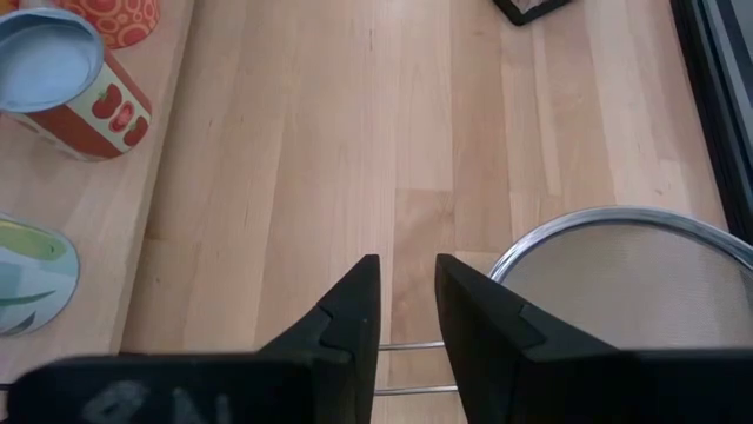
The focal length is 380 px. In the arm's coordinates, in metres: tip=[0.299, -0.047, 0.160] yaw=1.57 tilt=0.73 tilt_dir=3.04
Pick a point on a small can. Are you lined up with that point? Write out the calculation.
Small can: pixel (72, 95)
Going straight down, the gripper lands at: (367, 324)
Gap right in the image ≈ -0.159 m
Gap up in the image ≈ 0.100 m
Image right, in the arm's axes = (cos(yaw), sin(yaw)) = (cos(1.57), sin(1.57)) = (0.001, 1.000)
Image up, in the arm's axes = (-sin(yaw), cos(yaw)) = (-1.000, 0.001)
Move = gap right · image right + gap up · image up = -0.159 · (0.001, 1.000) + 0.100 · (-1.000, 0.001) = (-0.100, -0.159) m
Target = tip + move = (0.299, -0.047) + (-0.100, -0.159) = (0.199, -0.206) m
Length of the move = √((-0.100)² + (-0.159)²) = 0.188 m
Lined up (within 0.02 m)? 0.188 ≥ 0.02, so no
